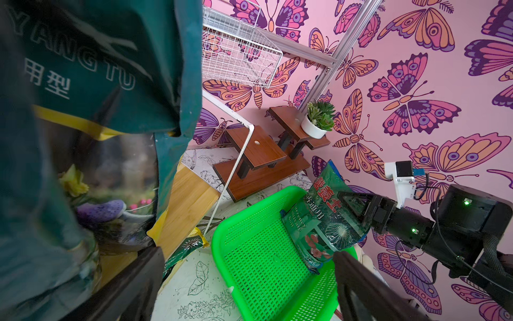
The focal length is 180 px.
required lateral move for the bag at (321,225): right
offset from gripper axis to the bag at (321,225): right 0.191 m and down 0.271 m
